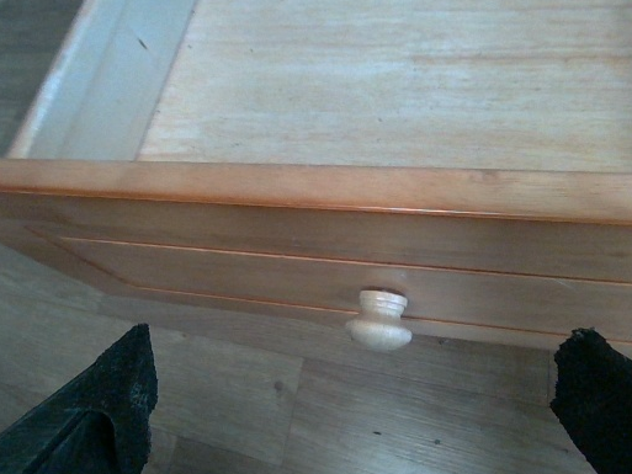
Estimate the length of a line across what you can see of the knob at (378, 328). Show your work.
Physical span ≈ 2.2 cm
Opposite edges: (378, 291), (378, 350)
Apparent span = 350 - 291 = 59 px
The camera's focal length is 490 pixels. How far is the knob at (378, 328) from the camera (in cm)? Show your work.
Distance = focal length × physical span / apparent span = 490 × 2.2 / 59 = 18.3 cm
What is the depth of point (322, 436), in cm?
49.1
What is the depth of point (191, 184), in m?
0.14
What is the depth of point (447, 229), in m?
0.13
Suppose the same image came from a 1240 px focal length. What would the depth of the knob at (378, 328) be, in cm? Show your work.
Distance = focal length × physical span / apparent span = 1240 × 2.2 / 59 = 46.2 cm
